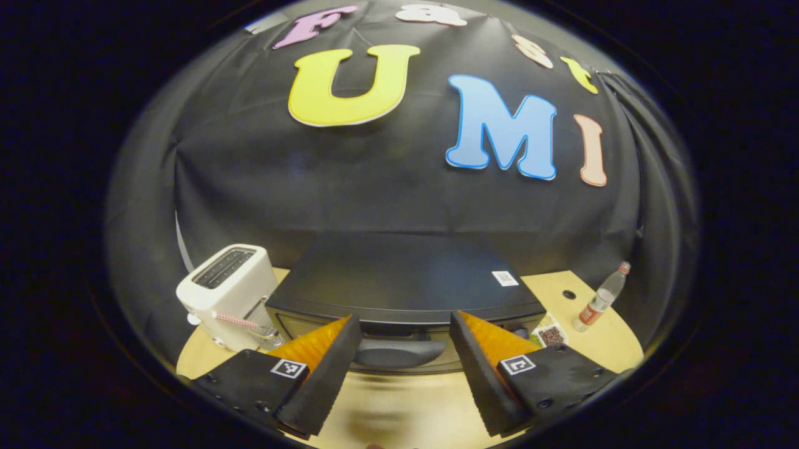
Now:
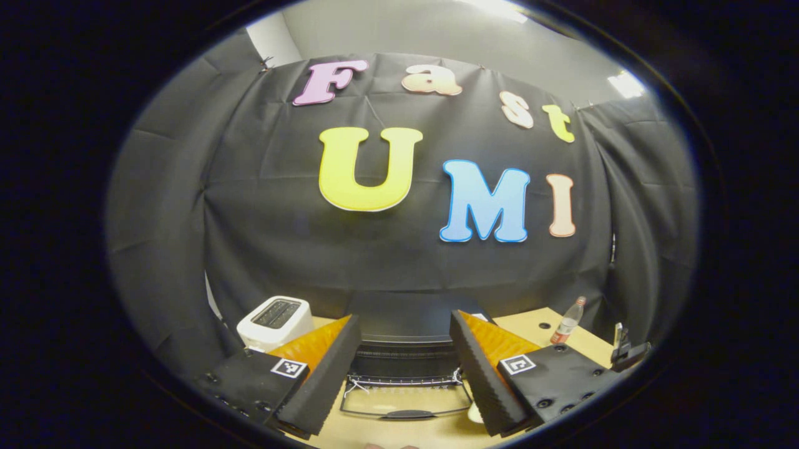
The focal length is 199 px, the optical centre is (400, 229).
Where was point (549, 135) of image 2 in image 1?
[571, 80]
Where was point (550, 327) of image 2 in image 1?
[576, 297]
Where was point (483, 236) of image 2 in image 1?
[503, 164]
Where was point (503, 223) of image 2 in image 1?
[527, 153]
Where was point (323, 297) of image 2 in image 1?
[297, 245]
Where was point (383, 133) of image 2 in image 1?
[370, 50]
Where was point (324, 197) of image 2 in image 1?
[294, 117]
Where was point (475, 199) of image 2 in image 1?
[493, 119]
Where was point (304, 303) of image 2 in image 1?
[261, 250]
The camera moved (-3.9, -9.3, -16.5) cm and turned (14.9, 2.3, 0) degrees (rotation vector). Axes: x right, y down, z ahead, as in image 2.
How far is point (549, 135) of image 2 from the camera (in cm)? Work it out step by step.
Match in image 1: (571, 80)
Lens distortion: too large to triangulate
Depth ≈ 70.5 cm
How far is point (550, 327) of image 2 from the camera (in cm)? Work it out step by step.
Match in image 1: (576, 297)
Lens distortion: too large to triangulate
Depth ≈ 52.5 cm
